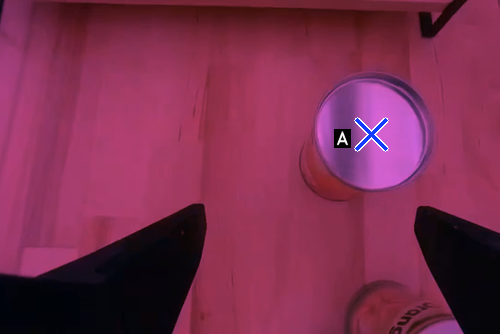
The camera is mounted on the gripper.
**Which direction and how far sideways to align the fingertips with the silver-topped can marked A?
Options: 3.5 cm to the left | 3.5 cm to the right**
3.5 cm to the right

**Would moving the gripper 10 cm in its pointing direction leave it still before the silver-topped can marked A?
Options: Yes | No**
No

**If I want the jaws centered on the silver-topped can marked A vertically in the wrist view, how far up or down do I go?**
1.7 cm up.

